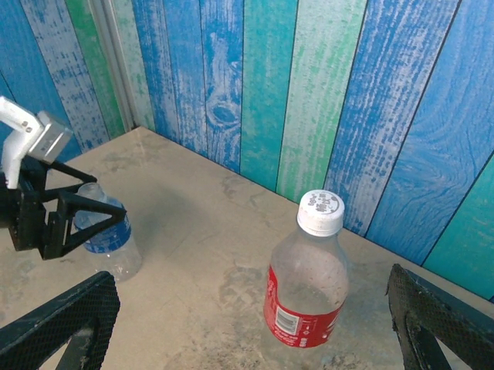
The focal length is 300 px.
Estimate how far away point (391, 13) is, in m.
0.35
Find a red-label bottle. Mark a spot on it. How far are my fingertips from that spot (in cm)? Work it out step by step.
Where the fingertips would meet: pixel (251, 286), depth ≈ 9.6 cm
Red-label bottle: pixel (305, 297), depth ≈ 23.3 cm
Ahead = object depth − fingertip depth = 23.3 − 9.6 = 13.7 cm
Right of the fingertips ≈ 4.4 cm
Down from the fingertips ≈ 5.6 cm
Total distance = √(ahead² + right² + down²) = √(13.7² + 4.4² + 5.6²) = 15.4 cm
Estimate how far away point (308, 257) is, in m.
0.23
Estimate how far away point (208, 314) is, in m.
0.41
